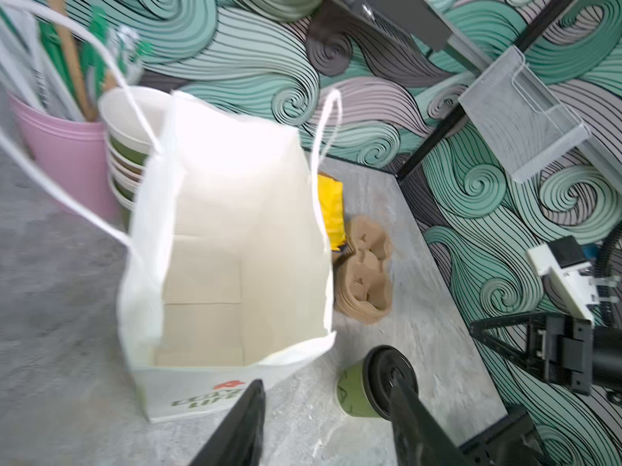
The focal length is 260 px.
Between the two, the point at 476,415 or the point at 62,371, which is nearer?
the point at 62,371

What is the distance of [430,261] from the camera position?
0.74 meters

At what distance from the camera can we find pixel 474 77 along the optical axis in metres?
0.73

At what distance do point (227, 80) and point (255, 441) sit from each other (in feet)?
2.20

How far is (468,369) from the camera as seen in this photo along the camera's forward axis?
57.8cm

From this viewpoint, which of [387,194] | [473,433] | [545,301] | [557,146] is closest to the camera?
[473,433]

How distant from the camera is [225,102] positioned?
64.2 cm

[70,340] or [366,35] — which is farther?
[366,35]

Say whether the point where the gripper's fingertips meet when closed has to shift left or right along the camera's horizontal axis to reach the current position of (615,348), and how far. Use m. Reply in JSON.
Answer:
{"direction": "right", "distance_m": 0.288}

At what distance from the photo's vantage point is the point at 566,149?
0.52 m

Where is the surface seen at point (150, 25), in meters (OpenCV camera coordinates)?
(-0.289, -0.354, 0.504)

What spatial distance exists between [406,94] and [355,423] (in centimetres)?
75.4

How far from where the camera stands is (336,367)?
0.44m

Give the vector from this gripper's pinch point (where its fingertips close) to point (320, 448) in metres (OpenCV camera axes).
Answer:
(0.008, 0.236, 0.274)

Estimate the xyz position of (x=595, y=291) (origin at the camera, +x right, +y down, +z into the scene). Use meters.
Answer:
(0.307, 0.058, 0.259)

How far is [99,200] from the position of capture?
0.38 m

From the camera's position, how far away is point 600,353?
233mm

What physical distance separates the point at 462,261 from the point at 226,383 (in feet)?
2.50

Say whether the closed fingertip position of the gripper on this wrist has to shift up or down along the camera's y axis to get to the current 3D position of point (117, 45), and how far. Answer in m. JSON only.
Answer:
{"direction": "up", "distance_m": 0.255}

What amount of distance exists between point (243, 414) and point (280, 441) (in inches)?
13.97

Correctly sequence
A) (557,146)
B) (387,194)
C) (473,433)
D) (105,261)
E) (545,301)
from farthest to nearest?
(387,194) > (545,301) > (557,146) > (473,433) > (105,261)

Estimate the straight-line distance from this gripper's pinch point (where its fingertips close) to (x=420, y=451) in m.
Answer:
0.04

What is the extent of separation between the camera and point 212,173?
29.1 centimetres

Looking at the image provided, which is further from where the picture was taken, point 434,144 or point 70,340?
point 434,144

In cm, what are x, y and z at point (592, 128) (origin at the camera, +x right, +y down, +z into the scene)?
(61.4, -21.4, 53.2)

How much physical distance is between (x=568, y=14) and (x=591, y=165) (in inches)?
13.41

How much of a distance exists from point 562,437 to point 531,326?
0.52 m
